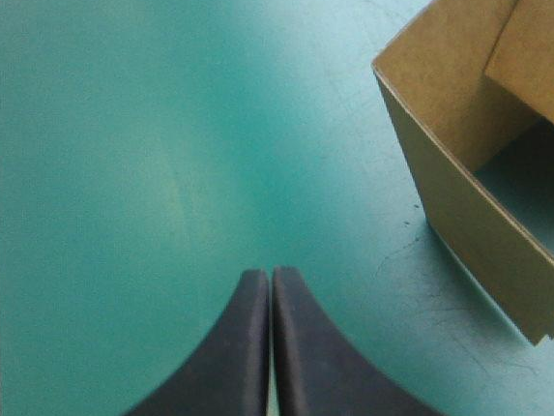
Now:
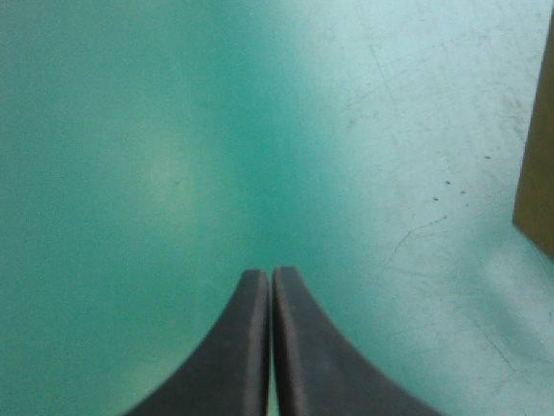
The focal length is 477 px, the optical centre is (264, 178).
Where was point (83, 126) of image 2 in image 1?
[80, 187]
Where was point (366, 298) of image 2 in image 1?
[355, 323]
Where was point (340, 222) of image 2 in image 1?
[324, 253]
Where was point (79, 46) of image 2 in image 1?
[66, 110]
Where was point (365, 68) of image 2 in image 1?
[330, 103]
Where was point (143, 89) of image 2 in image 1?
[130, 145]
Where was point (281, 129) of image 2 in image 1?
[260, 170]
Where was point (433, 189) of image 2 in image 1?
[404, 213]
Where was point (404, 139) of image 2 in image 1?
[372, 169]
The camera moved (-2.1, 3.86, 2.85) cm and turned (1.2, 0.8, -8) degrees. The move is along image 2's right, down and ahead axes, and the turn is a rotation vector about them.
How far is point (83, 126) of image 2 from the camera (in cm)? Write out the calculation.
Same point in image 1: (80, 187)
Lens distortion: small
Without the rotation = (80, 187) rotated by (-1.2, -0.8, 8) degrees = (72, 171)
Parallax in y = 171 - 126 = 45 px
Pixels from centre = 171 - 178 = -7 px
Depth = (focal length · move down - pixels from centre · move ahead) / parallax = (477 · 3.86 - (-7) · 2.85) / 45 = (1841.22 - (-19.95)) / 45 = 1861.17 / 45 = 41.4 cm
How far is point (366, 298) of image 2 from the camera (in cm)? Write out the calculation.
Same point in image 1: (355, 323)
Lens distortion: small
Without the rotation = (355, 323) rotated by (-1.2, -0.8, 8) degrees = (327, 344)
Parallax in y = 344 - 298 = 46 px
Pixels from centre = 344 - 178 = 166 px
Depth = (focal length · move down - pixels from centre · move ahead) / parallax = (477 · 3.86 - 166 · 2.85) / 46 = (1841.22 - 473.1) / 46 = 1368.12 / 46 = 29.7 cm
